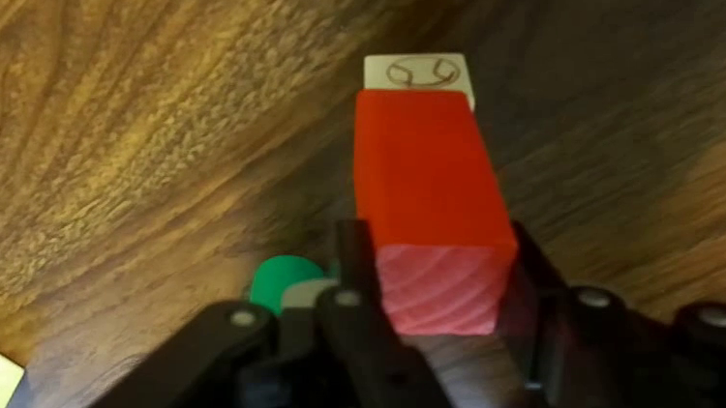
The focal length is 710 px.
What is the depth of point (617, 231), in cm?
25.2
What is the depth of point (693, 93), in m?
0.22
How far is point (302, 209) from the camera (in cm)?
25.8
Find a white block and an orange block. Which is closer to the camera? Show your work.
White block: at (397, 72), depth: about 21.0 cm
Orange block: at (432, 207), depth: about 15.4 cm
Compare the depths: 15.4 < 21.0
Answer: orange block
